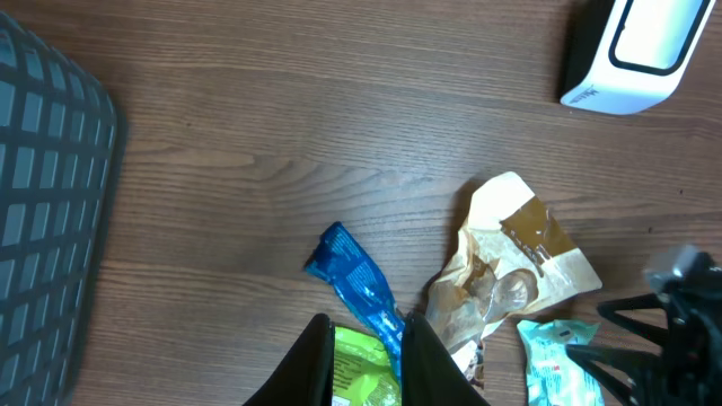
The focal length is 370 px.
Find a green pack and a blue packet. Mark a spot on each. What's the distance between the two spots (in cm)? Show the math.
Green pack: at (364, 381), depth: about 35.1 cm
Blue packet: at (342, 265), depth: about 35.8 cm
Offset in the image plane: about 11.3 cm
Depth offset = 35.8 - 35.1 = 0.7 cm
Straight-line distance = sqrt(offset in the image plane^2 + depth offset^2) = sqrt(11.3^2 + 0.7^2) = 11.3 cm
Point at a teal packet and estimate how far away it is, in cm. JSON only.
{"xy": [560, 385], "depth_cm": 38.3}
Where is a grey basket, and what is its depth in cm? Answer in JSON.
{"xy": [61, 124], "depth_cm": 25.7}
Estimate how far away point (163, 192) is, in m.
0.376
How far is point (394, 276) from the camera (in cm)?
39.2
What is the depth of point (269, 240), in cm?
38.4
